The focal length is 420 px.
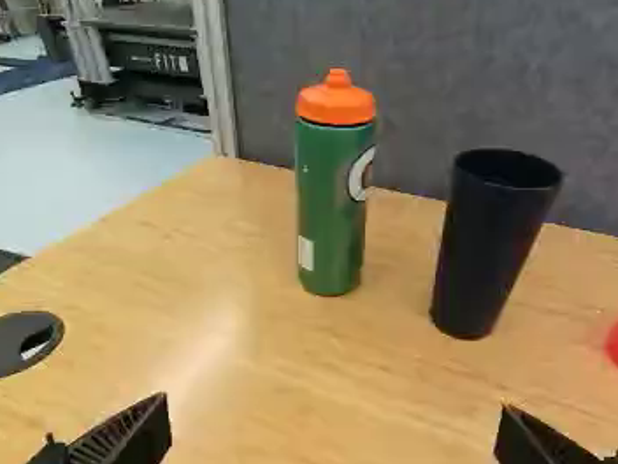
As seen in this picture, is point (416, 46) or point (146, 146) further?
point (146, 146)

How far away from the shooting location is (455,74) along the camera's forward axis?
0.638m

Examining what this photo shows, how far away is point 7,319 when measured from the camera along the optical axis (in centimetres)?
44.3

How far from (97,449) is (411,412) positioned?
27.6 centimetres

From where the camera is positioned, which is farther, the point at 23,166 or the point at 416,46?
the point at 23,166

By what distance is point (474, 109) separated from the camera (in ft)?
2.112

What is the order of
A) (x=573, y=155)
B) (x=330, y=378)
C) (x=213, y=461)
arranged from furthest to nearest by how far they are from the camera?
(x=573, y=155), (x=330, y=378), (x=213, y=461)

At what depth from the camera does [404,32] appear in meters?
0.647

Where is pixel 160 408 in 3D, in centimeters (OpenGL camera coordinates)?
(-6.1, -7.2, -16.4)

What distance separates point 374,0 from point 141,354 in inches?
22.08

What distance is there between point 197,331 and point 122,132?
3058 millimetres

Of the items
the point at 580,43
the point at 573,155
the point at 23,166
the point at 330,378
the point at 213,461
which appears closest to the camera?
the point at 213,461

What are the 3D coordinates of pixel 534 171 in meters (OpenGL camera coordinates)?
(0.202, 0.053, -0.381)

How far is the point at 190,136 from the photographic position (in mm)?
3077

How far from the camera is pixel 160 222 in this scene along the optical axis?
2.043 feet

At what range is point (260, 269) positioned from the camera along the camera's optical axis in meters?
0.525

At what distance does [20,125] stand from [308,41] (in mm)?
3361

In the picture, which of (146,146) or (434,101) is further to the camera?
(146,146)

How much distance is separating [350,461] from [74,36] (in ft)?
11.441

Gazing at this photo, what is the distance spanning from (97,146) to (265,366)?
9.625 feet

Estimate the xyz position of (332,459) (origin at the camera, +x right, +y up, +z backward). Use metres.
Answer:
(0.018, -0.178, -0.301)

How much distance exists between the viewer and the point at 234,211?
0.653m

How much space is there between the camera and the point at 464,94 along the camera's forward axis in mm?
642
